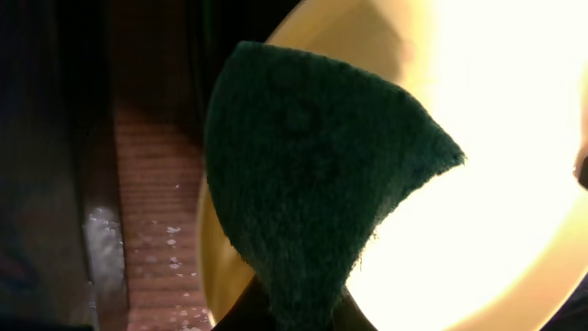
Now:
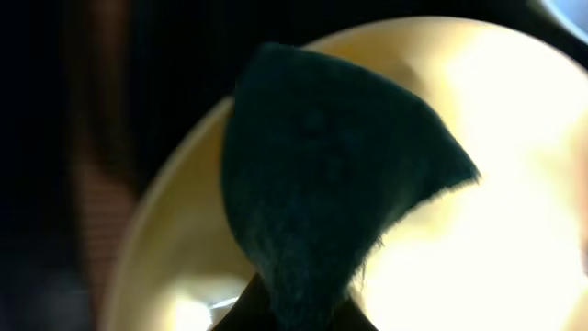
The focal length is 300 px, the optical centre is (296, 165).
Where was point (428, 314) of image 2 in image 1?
[428, 214]
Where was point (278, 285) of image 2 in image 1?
on the gripper
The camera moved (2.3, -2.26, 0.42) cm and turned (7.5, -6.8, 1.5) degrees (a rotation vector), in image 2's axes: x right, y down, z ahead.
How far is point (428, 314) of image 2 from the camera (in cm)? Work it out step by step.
Match in image 1: (428, 214)
Lens distortion: small
With the camera's turn undone = (428, 214) rotated by (-7.5, 6.8, -1.5) degrees = (480, 256)
Parallax in y = 256 − 314 = -58 px
Pixels from centre = 256 − 165 = 91 px
Depth = (focal length × move down − pixels from centre × move ahead) ÷ parallax = (300 × (-2.26) − 91 × 0.42) ÷ (-58) = (-678 − 38.22) ÷ (-58) = -716.22 ÷ (-58) = 12.3 cm
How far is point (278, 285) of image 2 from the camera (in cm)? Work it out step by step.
Match in image 1: it moves with the camera, so can't triangulate
Depth by eye ≈ 6.4 cm
